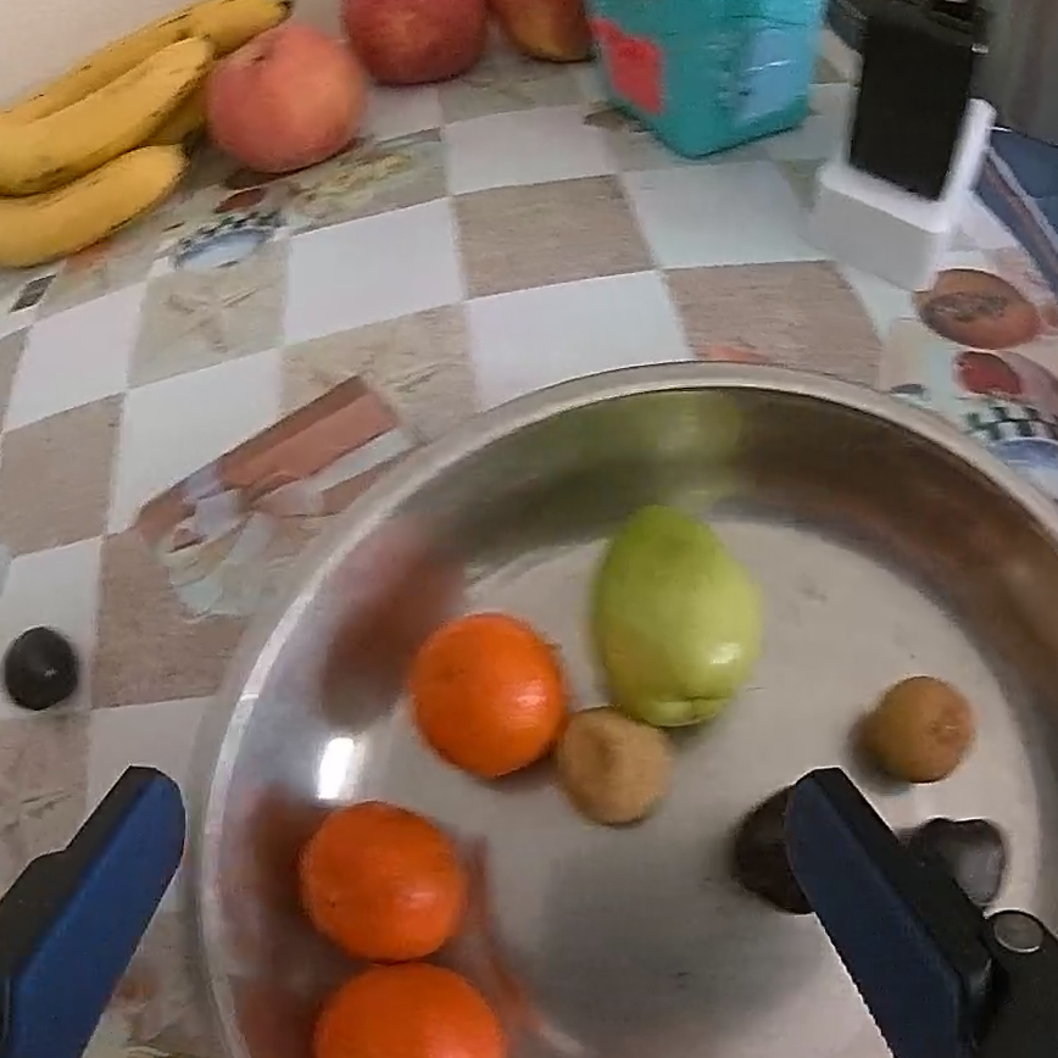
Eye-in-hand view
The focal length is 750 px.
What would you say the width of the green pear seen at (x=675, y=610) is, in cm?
3.6 centimeters.
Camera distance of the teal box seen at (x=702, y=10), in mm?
194 millimeters.
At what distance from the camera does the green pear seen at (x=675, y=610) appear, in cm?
15.0 centimeters.
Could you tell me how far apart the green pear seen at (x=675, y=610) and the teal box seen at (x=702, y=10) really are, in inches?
8.1 inches.
